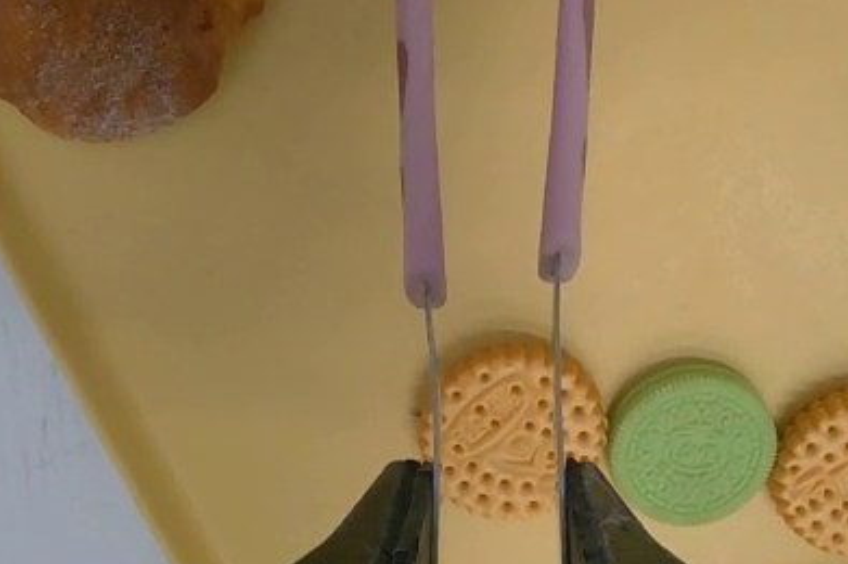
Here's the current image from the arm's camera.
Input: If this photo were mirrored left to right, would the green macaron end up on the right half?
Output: no
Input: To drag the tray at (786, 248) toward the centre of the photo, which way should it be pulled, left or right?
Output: left
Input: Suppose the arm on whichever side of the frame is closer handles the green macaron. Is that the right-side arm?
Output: yes
